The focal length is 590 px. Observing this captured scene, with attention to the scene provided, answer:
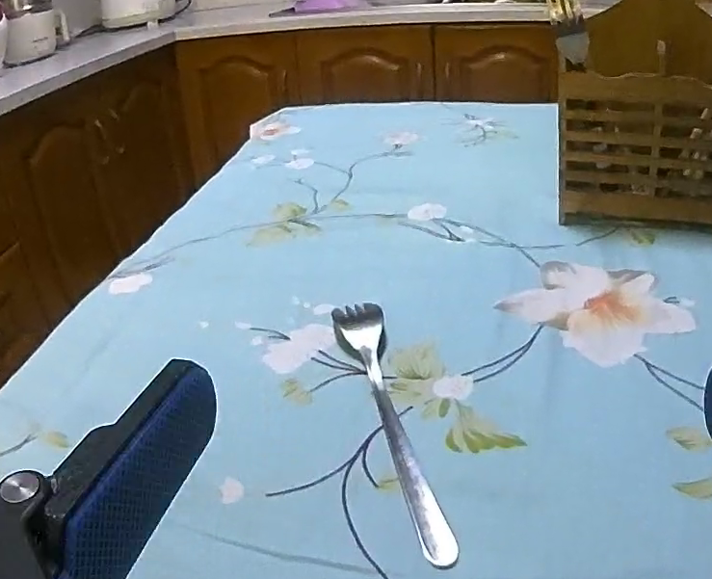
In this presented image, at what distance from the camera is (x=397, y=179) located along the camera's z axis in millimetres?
516

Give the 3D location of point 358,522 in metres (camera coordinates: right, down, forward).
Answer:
(-0.002, 0.093, 0.224)

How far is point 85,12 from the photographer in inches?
65.73

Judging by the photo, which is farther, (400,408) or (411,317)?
(411,317)

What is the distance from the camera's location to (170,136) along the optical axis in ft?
4.98

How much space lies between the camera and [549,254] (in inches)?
14.98

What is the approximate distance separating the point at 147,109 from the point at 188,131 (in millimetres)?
205

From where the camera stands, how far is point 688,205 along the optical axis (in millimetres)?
375

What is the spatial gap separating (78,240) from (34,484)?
123.4 cm

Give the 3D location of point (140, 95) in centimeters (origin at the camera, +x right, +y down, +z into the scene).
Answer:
(-55.3, -45.6, 136.3)

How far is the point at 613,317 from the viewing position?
315mm

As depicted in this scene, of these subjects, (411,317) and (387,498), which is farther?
(411,317)

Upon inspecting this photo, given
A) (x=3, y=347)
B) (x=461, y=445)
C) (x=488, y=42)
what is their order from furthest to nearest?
(x=488, y=42), (x=3, y=347), (x=461, y=445)

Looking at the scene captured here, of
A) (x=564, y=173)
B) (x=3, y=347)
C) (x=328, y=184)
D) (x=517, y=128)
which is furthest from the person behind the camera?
(x=3, y=347)

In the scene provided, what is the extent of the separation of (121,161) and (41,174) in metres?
0.29

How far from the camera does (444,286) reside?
1.195ft

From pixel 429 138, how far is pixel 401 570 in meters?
0.49

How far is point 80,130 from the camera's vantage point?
1151 millimetres

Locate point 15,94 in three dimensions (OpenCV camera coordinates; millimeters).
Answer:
(-643, -321, 928)

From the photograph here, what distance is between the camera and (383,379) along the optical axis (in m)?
0.30

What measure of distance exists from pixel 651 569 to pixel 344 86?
4.615 feet

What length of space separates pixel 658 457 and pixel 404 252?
22.5 cm

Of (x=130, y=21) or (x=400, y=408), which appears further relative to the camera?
(x=130, y=21)
